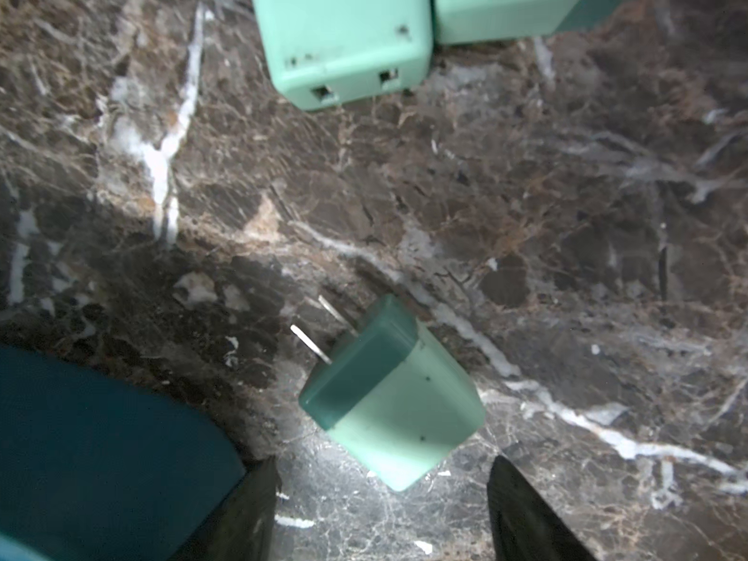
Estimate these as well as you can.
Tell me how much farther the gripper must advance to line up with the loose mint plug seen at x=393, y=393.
About 0.9 cm.
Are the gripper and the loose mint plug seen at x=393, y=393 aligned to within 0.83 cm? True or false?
False.
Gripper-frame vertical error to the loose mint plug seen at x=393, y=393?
2.0 cm up.
